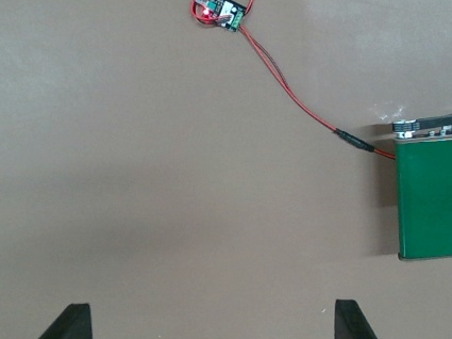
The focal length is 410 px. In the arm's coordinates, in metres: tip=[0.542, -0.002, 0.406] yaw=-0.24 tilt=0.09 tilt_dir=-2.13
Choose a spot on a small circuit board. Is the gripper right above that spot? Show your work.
Small circuit board: at (222, 9)
Going straight down, the gripper lands at: (242, 147)
Gap right in the image ≈ -0.021 m
Gap up in the image ≈ 0.183 m
Image right, in the arm's axes = (cos(yaw), sin(yaw)) = (cos(-0.24), sin(-0.24)) = (0.971, -0.238)
Image up, in the arm's axes = (-sin(yaw), cos(yaw)) = (0.238, 0.971)
Move = gap right * image right + gap up * image up = -0.021 * (0.971, -0.238) + 0.183 * (0.238, 0.971) = (0.023, 0.183) m
New position = tip + move = (0.542, -0.002) + (0.023, 0.183) = (0.565, 0.181) m
Distance to move = sqrt(0.023^2 + 0.183^2) = 0.184 m
Lined up (within 0.02 m)? 0.184 >= 0.02, so no
